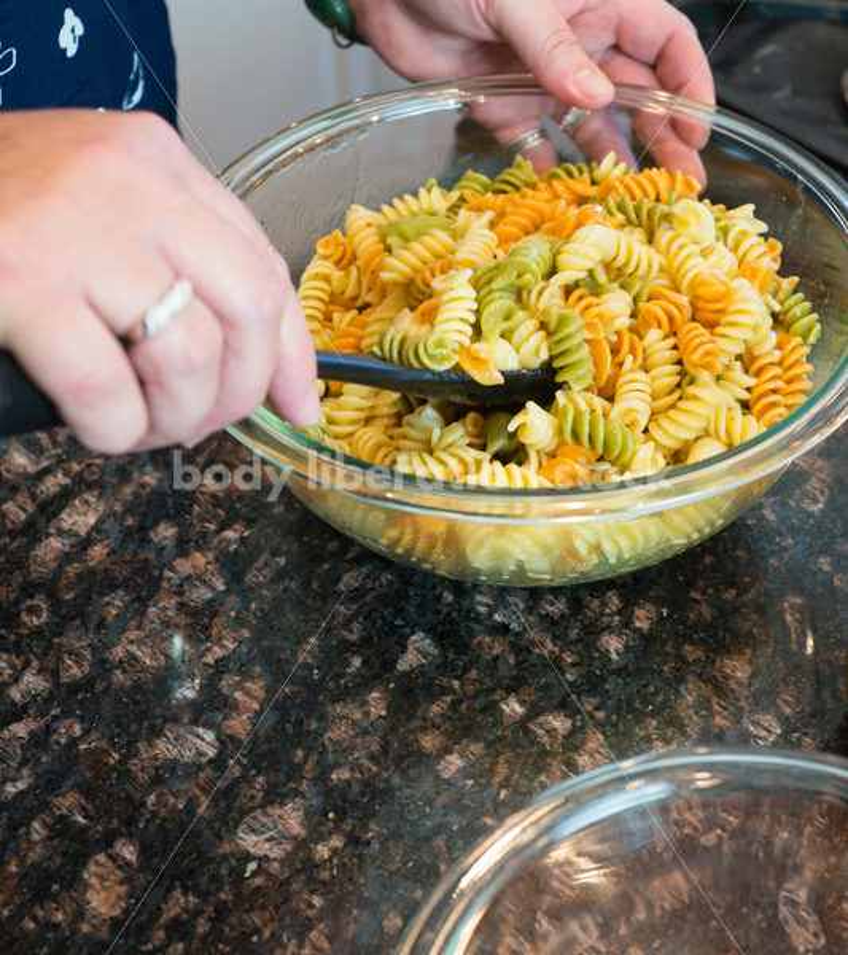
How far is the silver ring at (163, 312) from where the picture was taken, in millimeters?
Depth: 361 millimeters.
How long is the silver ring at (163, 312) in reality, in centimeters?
around 2 centimeters
